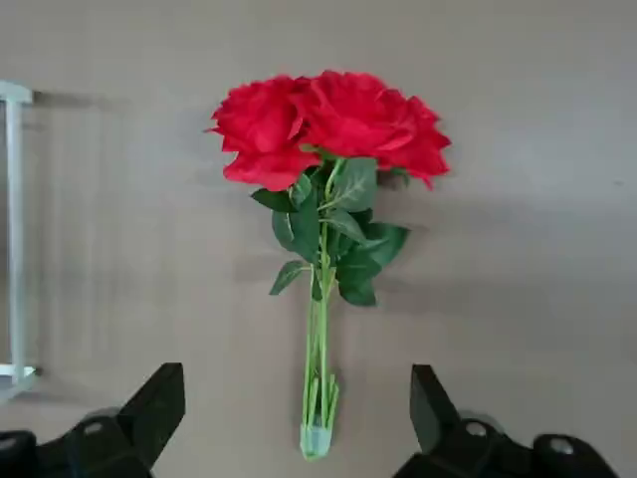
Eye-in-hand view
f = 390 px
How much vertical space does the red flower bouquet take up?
Around 4.4 in.
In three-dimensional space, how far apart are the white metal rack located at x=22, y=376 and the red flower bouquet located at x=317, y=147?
Around 16.1 in.
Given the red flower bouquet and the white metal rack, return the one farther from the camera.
The white metal rack.
